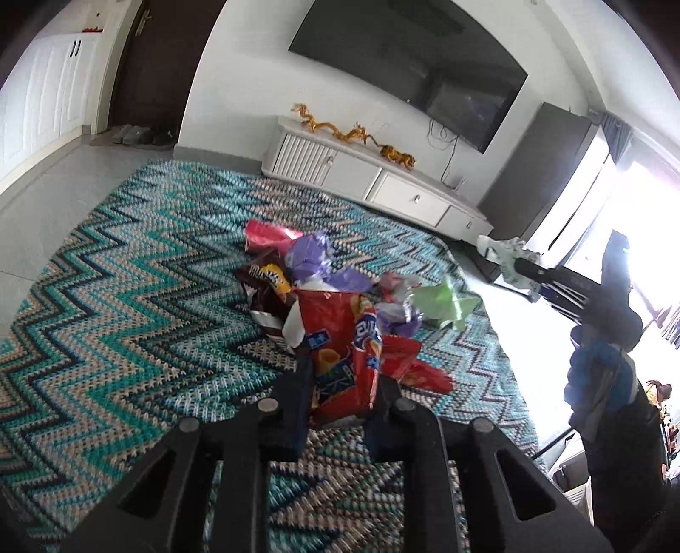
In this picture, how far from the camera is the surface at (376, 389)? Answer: ~9.1 centimeters.
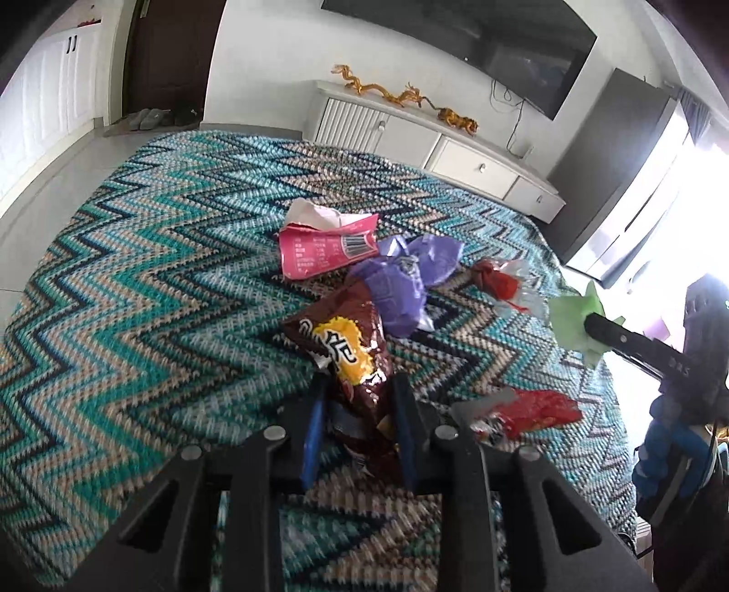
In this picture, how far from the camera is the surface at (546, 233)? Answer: ~179.9 centimeters.
